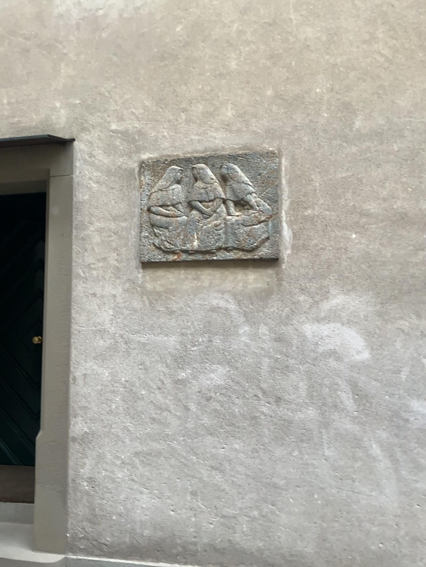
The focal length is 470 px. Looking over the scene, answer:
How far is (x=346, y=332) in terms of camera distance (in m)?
2.39

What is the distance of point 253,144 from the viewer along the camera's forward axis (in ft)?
8.46

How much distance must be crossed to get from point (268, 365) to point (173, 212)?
3.19ft

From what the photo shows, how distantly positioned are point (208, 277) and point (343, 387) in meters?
0.90

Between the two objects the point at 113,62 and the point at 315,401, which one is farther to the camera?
the point at 113,62

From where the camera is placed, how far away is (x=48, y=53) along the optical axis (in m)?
2.90

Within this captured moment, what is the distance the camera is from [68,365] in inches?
105

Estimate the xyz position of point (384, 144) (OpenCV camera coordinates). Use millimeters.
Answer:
(889, -691, 2438)

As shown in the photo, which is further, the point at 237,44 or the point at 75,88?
the point at 75,88

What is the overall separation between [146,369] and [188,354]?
25 cm

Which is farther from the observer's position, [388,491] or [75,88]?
[75,88]

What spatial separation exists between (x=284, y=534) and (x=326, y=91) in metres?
2.31

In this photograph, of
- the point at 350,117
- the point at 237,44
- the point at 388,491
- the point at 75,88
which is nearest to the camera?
the point at 388,491

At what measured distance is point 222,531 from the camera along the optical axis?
2426 mm

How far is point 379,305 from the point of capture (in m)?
2.36

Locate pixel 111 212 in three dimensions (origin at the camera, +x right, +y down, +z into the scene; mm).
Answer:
(-580, -372, 2703)

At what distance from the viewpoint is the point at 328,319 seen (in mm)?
2412

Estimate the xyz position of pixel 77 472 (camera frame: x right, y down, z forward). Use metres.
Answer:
(-0.74, 1.08, 2.61)

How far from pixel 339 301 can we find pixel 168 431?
44.9 inches

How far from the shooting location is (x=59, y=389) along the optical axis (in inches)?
104

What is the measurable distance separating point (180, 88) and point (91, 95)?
0.55 metres

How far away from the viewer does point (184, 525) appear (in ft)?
8.10

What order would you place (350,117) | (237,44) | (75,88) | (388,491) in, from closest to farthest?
(388,491) → (350,117) → (237,44) → (75,88)
